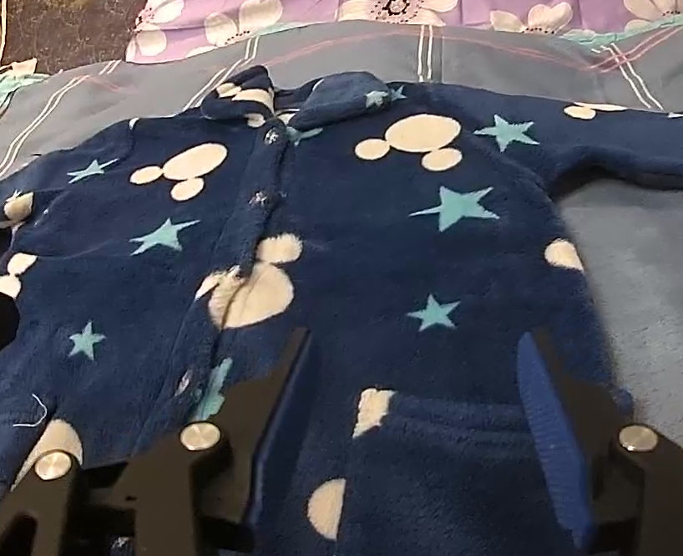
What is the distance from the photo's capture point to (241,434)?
0.296 ft

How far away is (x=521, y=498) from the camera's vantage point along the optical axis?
17.1cm

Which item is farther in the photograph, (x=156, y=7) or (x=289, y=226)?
(x=156, y=7)

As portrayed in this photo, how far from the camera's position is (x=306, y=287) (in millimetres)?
289

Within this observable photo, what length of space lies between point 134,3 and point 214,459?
3.983 ft

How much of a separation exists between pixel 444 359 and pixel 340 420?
2.17 inches

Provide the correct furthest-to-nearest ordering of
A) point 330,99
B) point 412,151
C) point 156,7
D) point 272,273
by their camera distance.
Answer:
point 156,7 > point 330,99 > point 412,151 > point 272,273

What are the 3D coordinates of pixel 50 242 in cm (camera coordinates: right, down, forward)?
(-22.9, -2.0, 35.7)

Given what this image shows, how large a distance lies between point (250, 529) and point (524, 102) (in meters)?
0.430

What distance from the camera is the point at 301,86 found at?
569 millimetres

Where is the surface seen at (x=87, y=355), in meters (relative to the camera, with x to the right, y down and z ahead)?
(-0.149, 0.048, 0.273)

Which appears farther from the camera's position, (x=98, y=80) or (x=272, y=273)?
(x=98, y=80)

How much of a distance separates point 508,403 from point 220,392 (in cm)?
12.9

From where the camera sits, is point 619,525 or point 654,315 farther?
point 654,315

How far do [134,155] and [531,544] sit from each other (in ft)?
1.484

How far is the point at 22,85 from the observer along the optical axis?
74.0cm

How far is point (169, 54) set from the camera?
96.6cm

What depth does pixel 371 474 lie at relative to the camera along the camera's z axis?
7.56 inches

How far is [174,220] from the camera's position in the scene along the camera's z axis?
36.1 centimetres

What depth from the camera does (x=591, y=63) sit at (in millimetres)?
646

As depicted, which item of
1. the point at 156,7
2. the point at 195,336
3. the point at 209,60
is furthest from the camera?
the point at 156,7

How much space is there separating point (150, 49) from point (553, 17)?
32.72 inches

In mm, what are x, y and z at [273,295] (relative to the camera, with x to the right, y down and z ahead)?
(-38, 10, 286)
